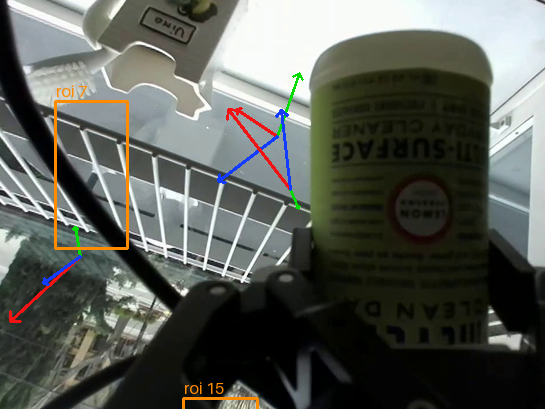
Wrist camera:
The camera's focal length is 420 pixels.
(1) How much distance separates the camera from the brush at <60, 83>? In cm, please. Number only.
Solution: 43.7
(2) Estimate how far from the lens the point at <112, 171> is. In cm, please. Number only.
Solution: 36.6
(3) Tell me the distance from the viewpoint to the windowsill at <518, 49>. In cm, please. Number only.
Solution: 50.2
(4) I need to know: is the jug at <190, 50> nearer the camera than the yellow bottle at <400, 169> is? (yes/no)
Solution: no
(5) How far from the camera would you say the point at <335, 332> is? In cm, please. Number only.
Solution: 9.0
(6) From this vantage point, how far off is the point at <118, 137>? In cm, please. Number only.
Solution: 31.1
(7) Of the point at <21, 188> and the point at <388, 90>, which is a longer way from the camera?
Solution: point at <21, 188>
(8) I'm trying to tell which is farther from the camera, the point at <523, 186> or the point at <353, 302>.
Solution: point at <523, 186>
